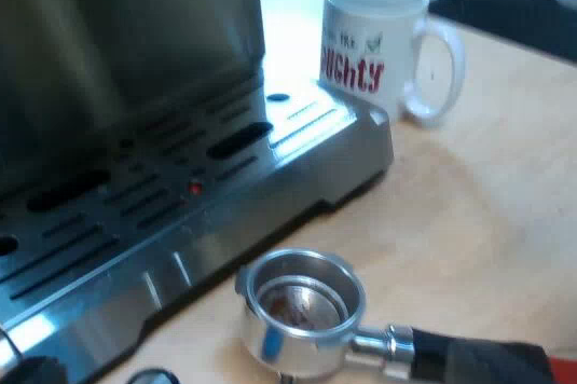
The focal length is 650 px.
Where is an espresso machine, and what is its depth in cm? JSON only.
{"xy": [98, 142], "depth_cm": 43.4}
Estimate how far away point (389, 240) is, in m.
0.44
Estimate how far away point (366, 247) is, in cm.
43.8
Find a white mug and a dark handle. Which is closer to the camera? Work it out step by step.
White mug: pixel (376, 21), depth ≈ 48.6 cm
Dark handle: pixel (431, 346), depth ≈ 33.1 cm
Comparison: 33.1 < 48.6
Closer: dark handle
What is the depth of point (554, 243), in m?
0.44
